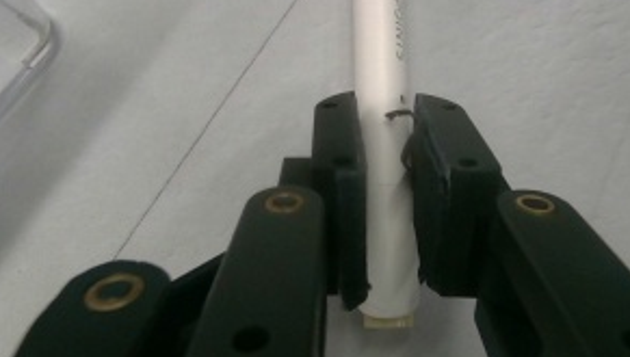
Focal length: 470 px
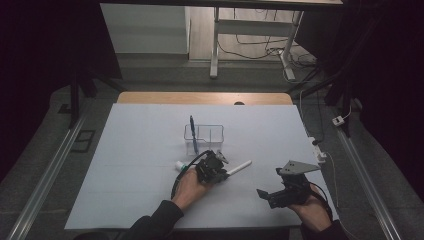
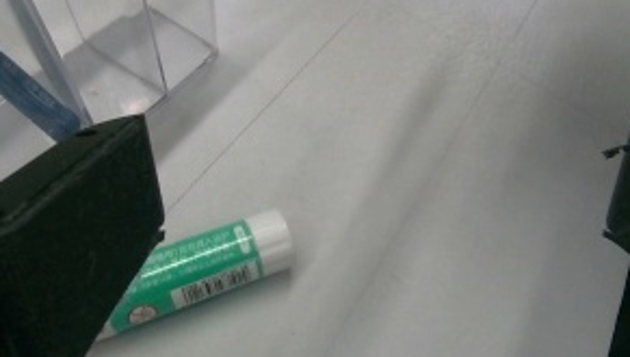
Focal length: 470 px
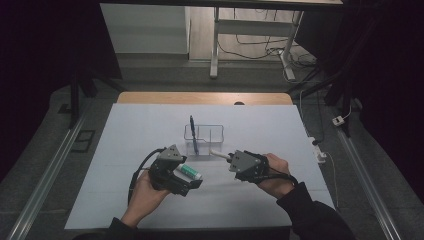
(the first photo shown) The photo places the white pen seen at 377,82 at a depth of 3.9 inches.
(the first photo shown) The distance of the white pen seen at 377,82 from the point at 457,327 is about 2.2 inches.
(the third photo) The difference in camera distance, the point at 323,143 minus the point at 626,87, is -1.8 inches.
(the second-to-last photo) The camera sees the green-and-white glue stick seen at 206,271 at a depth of 7.0 inches.
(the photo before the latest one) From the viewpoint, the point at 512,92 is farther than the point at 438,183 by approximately 1.5 inches.
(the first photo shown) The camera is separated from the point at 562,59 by 4.7 inches.
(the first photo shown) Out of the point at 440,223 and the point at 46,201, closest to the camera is the point at 440,223.
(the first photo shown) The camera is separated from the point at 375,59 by 4.0 inches.
